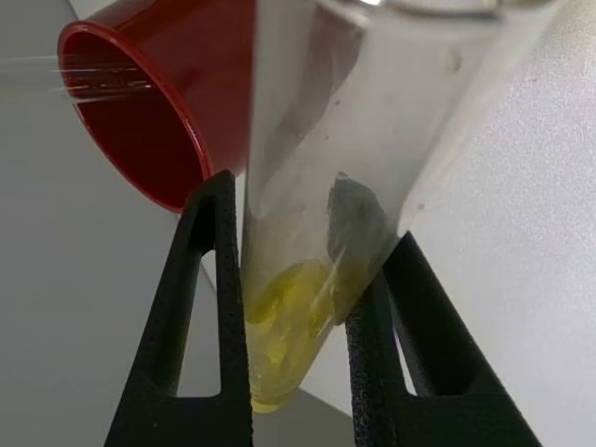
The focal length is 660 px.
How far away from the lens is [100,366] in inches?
19.02

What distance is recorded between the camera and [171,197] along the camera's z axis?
0.261m

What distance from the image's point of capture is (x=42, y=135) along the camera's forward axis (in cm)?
40.9

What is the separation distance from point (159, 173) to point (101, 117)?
3.4 centimetres

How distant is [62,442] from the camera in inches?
18.67

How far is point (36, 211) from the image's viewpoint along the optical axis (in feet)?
1.370

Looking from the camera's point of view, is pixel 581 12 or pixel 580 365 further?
pixel 580 365

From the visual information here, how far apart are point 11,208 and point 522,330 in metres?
0.307

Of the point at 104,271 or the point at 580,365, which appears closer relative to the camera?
the point at 580,365

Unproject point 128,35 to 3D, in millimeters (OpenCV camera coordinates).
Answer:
(-54, -60, 204)

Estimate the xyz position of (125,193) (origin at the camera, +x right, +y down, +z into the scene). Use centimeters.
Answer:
(-12.5, -2.2, 46.4)

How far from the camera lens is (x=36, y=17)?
0.388m

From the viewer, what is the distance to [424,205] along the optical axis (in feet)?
0.989

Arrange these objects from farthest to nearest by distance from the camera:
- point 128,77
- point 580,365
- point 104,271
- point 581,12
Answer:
point 104,271 > point 580,365 > point 128,77 > point 581,12

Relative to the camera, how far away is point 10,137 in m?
0.394

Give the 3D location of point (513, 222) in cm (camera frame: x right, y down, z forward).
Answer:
(8.6, 0.0, 27.3)

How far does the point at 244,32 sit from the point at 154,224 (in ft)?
0.950

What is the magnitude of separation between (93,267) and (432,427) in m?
0.416

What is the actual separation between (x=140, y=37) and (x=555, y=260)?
0.595 ft

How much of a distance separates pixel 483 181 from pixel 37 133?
0.919 ft

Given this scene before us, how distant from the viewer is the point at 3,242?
406mm

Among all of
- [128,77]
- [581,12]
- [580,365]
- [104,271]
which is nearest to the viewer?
[581,12]

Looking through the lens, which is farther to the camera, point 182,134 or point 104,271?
point 104,271
